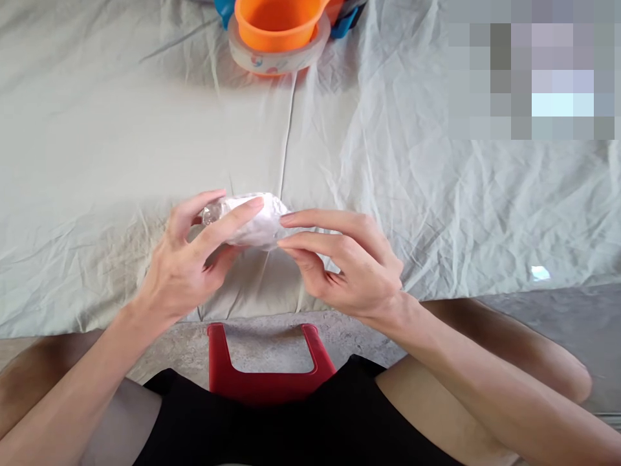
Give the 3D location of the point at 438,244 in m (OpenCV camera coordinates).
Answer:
(0.134, 0.017, 0.300)

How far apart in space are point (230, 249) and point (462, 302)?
442 mm

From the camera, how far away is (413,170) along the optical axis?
293mm

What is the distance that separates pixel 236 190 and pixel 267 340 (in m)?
0.752

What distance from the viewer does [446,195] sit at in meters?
0.305

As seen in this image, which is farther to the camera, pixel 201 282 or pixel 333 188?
pixel 333 188

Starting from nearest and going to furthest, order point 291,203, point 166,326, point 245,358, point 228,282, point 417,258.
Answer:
point 166,326 → point 228,282 → point 291,203 → point 417,258 → point 245,358

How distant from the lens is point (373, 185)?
27.5cm

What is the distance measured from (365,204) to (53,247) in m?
0.363

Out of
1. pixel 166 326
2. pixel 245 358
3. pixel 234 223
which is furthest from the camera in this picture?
pixel 245 358

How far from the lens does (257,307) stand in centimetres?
22.4

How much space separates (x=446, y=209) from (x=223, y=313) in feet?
0.974

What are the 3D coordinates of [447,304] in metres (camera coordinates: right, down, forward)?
(0.217, 0.162, 0.458)

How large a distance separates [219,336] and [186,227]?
635mm

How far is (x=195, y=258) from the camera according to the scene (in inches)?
4.99

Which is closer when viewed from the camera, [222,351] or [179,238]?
[179,238]

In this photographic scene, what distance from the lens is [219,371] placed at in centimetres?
45.2

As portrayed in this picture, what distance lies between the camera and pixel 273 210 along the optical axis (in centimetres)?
18.2

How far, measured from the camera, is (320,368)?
1.817 feet

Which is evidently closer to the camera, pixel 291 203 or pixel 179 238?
pixel 179 238

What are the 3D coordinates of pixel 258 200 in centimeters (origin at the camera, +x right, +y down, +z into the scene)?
(-3.5, -3.1, 14.1)

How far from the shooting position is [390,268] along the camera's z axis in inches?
6.14

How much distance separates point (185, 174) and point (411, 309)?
0.933ft
